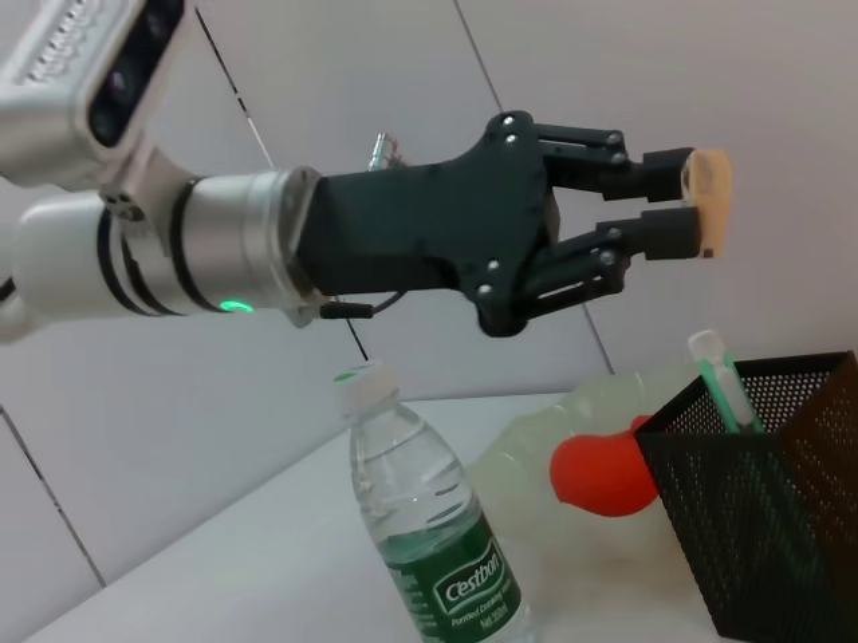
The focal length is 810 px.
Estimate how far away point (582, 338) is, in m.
0.788
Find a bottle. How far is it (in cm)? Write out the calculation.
Location: (421, 512)
Edge pixels: (373, 538), (472, 491)
Apparent size = √((472 - 373)² + (538 - 491)²) = 110 px
Real size ≈ 5.7 cm
Distance from the camera = focal length · real size / apparent size = 810 · 5.7 / 110 = 42.0 cm
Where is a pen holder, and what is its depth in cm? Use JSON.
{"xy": [760, 505], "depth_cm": 33.4}
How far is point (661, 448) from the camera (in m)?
0.361
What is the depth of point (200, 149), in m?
0.983
